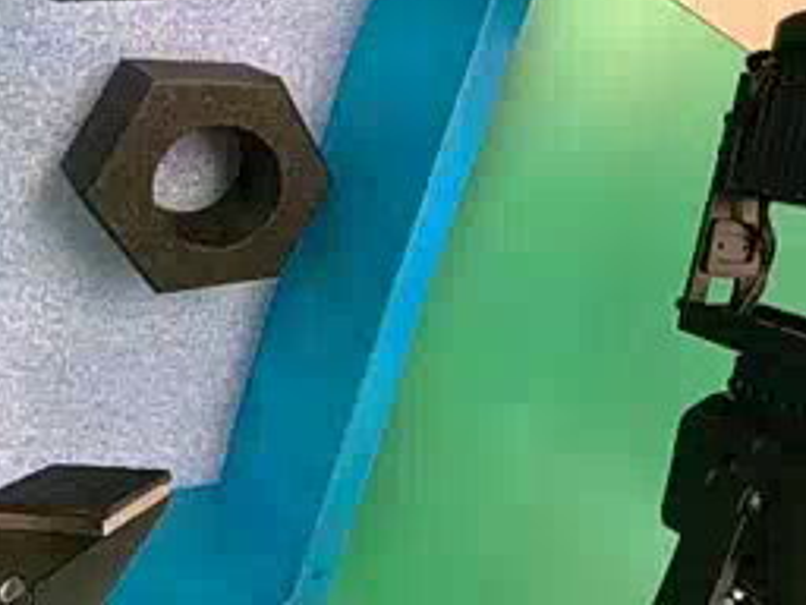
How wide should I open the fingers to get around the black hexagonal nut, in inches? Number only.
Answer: 3.8
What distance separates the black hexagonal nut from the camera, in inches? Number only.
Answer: 11.5
